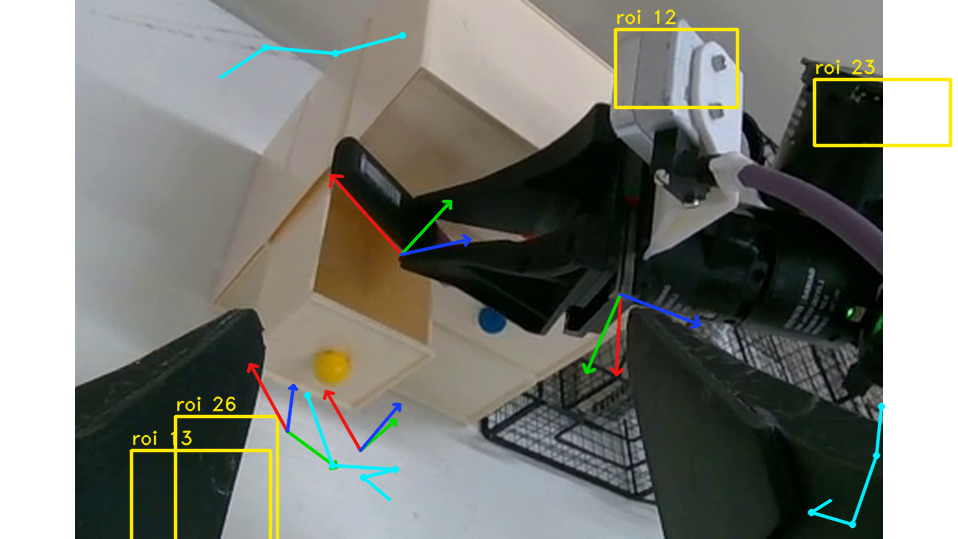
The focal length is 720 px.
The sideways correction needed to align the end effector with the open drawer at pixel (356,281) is sixty-four millimetres to the left.
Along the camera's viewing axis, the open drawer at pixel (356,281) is four hundred sixty millimetres out.
